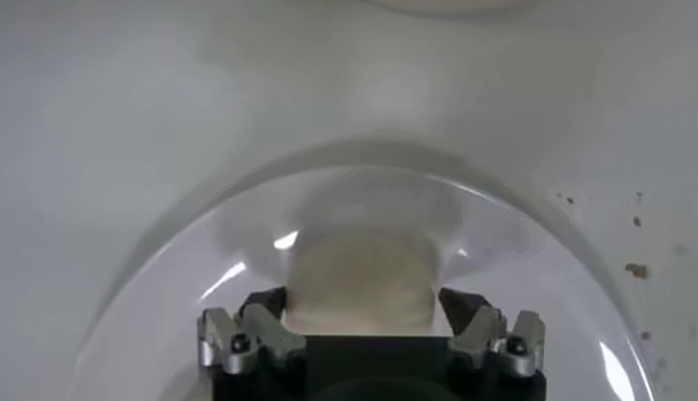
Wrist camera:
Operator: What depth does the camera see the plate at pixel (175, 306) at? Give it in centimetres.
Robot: About 22.4 centimetres.
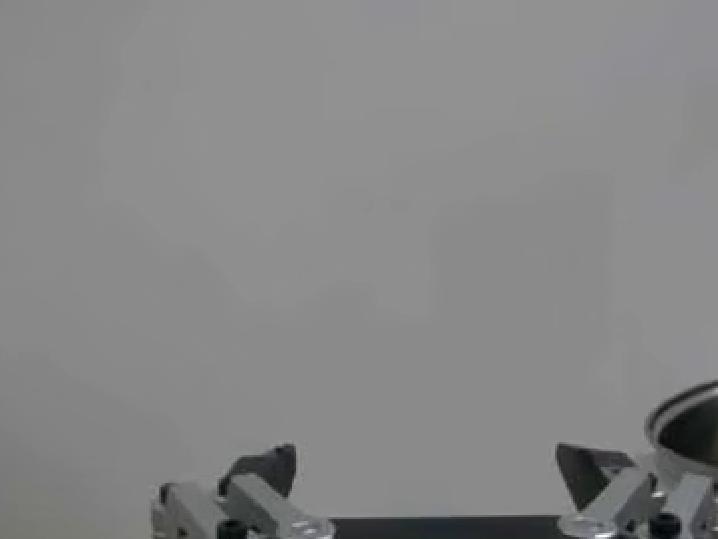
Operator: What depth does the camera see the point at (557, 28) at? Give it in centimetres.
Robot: About 61.8 centimetres.
